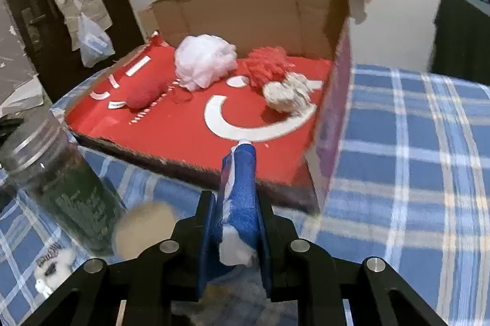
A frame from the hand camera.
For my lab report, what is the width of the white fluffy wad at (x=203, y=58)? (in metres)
0.088
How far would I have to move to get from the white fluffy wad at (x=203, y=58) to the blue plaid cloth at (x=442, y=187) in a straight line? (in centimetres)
31.6
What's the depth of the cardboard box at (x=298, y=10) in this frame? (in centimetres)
31.6
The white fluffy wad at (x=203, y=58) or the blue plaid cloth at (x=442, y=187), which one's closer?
blue plaid cloth
